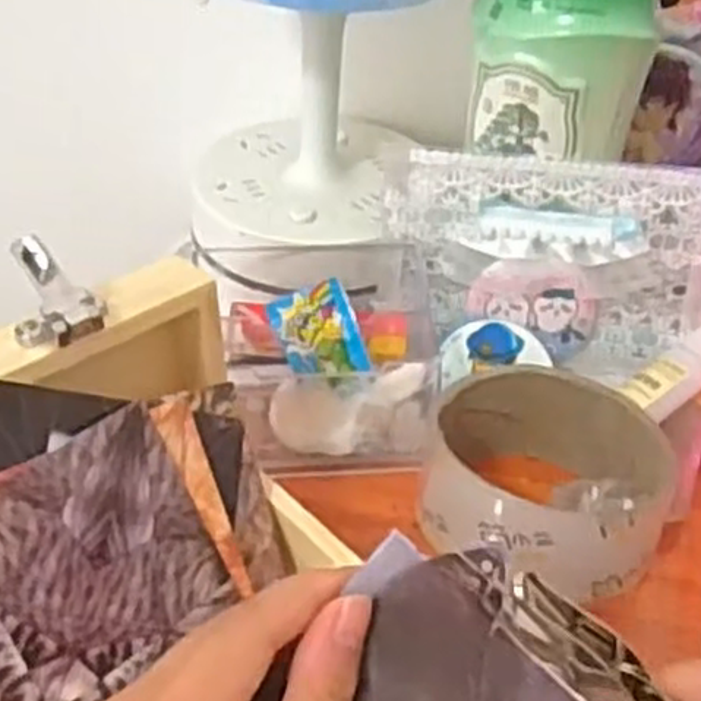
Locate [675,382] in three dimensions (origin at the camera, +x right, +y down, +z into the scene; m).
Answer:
(0.142, 0.014, 0.447)

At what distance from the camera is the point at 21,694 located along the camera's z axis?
0.994 feet

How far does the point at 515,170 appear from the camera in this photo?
17.48 inches

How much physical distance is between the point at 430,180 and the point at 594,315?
0.10m

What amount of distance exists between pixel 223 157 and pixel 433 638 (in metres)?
0.32

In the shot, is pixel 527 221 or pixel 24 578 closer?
pixel 24 578

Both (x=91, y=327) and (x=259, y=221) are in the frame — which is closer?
(x=91, y=327)

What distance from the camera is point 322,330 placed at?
0.44 meters

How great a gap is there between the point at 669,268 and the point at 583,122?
7.9 cm

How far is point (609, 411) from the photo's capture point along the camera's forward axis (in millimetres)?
423

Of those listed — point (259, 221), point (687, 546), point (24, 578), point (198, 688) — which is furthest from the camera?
point (259, 221)

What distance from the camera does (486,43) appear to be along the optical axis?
0.43 meters

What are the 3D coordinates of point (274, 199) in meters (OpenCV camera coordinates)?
(-0.036, -0.072, 0.486)

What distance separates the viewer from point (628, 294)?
0.47 m

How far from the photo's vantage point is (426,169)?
447 mm

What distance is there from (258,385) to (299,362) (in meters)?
0.02

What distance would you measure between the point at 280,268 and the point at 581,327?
14.1 cm

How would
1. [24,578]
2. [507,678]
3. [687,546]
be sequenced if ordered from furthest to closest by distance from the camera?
[687,546]
[24,578]
[507,678]

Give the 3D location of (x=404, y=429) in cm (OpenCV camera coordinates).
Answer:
(2.3, 3.4, 43.8)

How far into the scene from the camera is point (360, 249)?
0.47 m

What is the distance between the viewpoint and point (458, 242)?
1.520 feet

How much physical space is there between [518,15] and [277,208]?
0.14 metres

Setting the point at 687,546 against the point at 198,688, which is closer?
the point at 198,688
